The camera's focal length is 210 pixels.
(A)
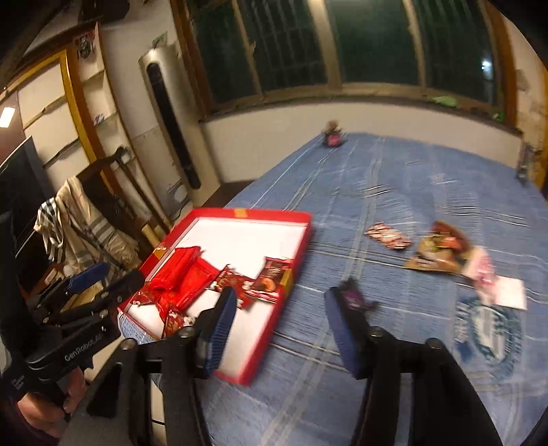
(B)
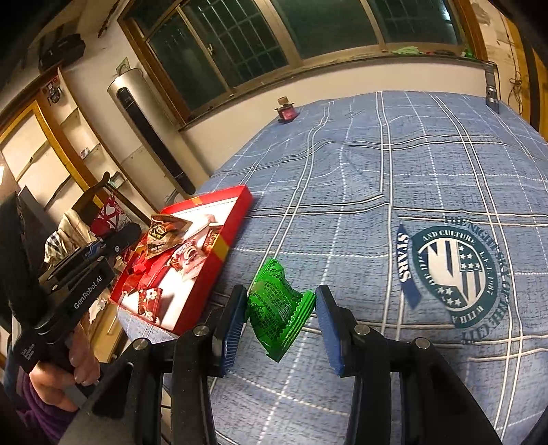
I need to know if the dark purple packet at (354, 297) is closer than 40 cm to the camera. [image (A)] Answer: Yes
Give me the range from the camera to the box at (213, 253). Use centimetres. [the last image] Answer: Looks like 27.0 cm.
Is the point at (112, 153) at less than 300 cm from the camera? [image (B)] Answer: Yes
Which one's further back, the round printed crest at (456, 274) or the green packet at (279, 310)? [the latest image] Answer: The round printed crest is further.
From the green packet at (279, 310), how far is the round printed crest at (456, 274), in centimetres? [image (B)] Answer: About 17.8 cm, straight-line.
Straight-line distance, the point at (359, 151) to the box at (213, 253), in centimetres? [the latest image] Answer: I get 28.4 cm.
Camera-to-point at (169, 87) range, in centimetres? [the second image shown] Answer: I'd say 151.2 cm.
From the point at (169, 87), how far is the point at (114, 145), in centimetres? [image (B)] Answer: Best guess: 79.5 cm.
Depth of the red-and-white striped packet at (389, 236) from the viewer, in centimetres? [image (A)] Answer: Its depth is about 29.7 cm.
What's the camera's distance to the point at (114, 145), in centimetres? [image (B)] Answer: I'd say 146.5 cm.
